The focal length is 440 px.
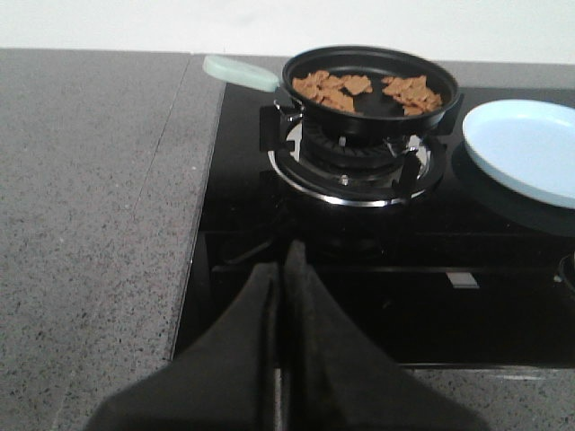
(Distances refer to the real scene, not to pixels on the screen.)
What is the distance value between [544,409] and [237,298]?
261mm

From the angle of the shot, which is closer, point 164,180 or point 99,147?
point 164,180

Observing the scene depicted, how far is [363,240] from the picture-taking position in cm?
37.1

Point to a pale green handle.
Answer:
(240,73)

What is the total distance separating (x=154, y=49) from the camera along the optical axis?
2.218 ft

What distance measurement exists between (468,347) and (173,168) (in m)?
0.31

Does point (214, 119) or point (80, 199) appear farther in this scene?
point (214, 119)

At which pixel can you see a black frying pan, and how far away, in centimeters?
[370,101], 42.4 centimeters

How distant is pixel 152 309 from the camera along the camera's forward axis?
317 mm

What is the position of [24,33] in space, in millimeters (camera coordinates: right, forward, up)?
(-387, 653, 238)

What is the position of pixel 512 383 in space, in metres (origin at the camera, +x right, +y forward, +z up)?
(0.143, 0.282, -0.120)

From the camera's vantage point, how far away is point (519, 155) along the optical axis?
46.4cm

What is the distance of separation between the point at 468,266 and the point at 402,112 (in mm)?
148

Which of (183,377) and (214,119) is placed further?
(214,119)

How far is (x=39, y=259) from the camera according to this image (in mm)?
349

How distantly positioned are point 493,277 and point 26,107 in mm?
535

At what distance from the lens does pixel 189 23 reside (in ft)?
2.14

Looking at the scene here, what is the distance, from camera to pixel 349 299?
32.4 cm

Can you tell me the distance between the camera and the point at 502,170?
1.356 ft
